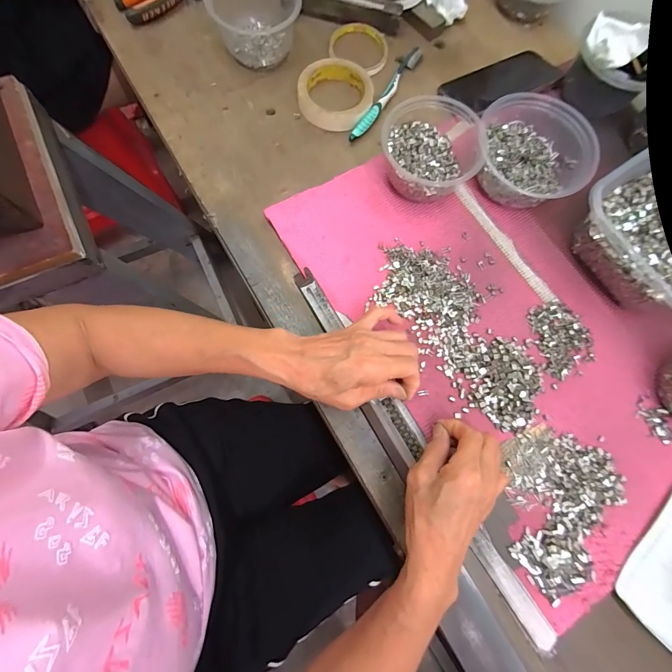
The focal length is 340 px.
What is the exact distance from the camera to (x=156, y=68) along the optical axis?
45.0cm

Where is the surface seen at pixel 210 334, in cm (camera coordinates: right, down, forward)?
(-11.6, -0.2, 31.7)

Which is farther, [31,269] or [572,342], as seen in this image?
[31,269]

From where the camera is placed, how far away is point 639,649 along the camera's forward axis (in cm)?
33.0

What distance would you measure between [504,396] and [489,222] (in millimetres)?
213

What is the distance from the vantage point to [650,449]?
365 mm

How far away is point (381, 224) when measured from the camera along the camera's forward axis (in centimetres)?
41.2

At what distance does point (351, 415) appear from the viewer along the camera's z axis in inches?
14.54

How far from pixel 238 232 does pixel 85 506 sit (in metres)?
0.304

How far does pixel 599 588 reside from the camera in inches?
12.90

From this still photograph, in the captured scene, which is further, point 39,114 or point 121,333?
point 39,114

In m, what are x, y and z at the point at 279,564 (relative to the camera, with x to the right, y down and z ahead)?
(-0.078, 0.319, 0.476)

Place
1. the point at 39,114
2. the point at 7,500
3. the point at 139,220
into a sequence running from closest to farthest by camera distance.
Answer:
the point at 7,500 < the point at 39,114 < the point at 139,220

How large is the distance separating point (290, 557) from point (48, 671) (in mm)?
352

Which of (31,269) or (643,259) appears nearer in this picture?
(643,259)

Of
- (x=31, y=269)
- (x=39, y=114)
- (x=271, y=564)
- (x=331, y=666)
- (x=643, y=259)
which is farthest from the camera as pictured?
(x=39, y=114)

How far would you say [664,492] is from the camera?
1.162ft

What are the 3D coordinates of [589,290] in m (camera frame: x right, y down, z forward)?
(0.303, -0.054, 0.408)

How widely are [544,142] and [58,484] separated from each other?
0.596 meters

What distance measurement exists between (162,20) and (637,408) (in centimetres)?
77.5

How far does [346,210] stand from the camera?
413 millimetres

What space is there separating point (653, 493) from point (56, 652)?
506mm

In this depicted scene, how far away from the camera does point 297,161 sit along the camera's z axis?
441 millimetres
